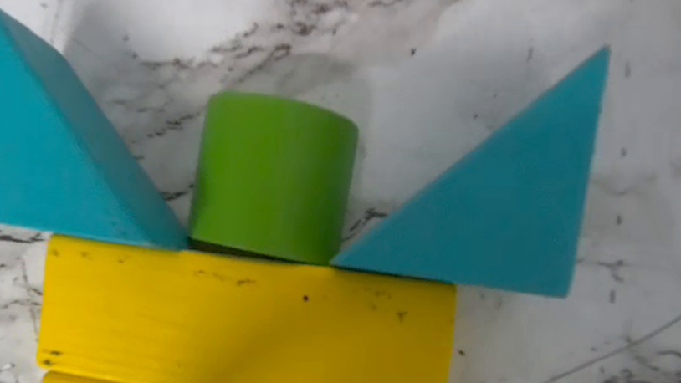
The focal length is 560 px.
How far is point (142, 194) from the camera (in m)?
0.122
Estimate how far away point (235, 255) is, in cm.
12.2
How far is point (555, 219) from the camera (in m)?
0.094
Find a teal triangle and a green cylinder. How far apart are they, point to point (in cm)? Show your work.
Teal triangle: at (489, 228), depth ≈ 9.6 cm
Green cylinder: at (277, 148), depth ≈ 11.6 cm
Offset across the image ≈ 4.0 cm
Depth offset = 11.6 - 9.6 = 2.0 cm
Total distance = √(offset across the image² + depth offset²) = √(4.0² + 2.0²) = 4.5 cm
